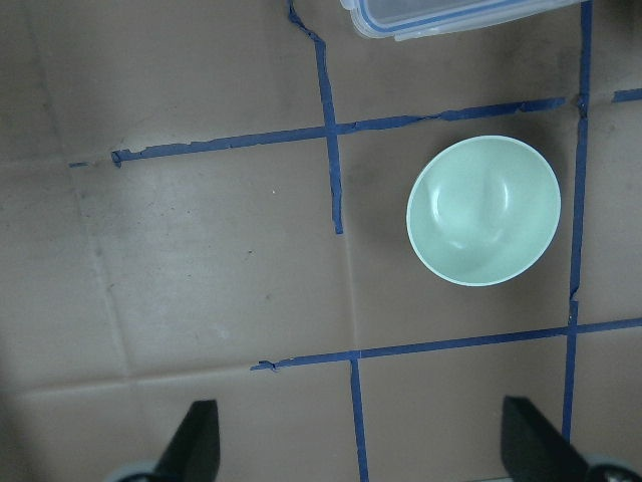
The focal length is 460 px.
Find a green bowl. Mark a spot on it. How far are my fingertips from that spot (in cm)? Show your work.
Where the fingertips would meet: at (358, 412), depth ≈ 16.0 cm
Green bowl: at (483, 215), depth ≈ 45.6 cm
Forward = object depth − fingertip depth = 45.6 − 16.0 = 29.6 cm
Right of the fingertips ≈ 14.2 cm
Down from the fingertips ≈ -8.2 cm
Distance = √(forward² + right² + down²) = √(29.6² + 14.2² + (-8.2)²) = 33.8 cm
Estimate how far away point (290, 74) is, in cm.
41.9
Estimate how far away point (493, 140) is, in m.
0.394
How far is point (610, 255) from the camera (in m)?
0.475
